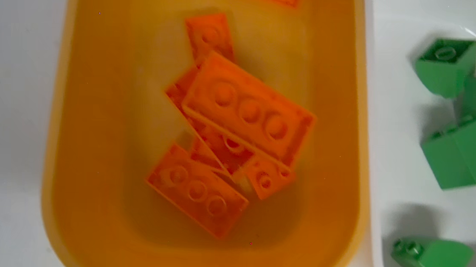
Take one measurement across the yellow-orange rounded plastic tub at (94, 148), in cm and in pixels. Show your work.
Actual span ≈ 16.4 cm
Edges: (51, 115), (367, 115)
Span in pixels = 367 - 51 = 316 px
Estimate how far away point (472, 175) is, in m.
0.20
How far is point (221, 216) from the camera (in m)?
0.19
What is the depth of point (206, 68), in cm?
15.0
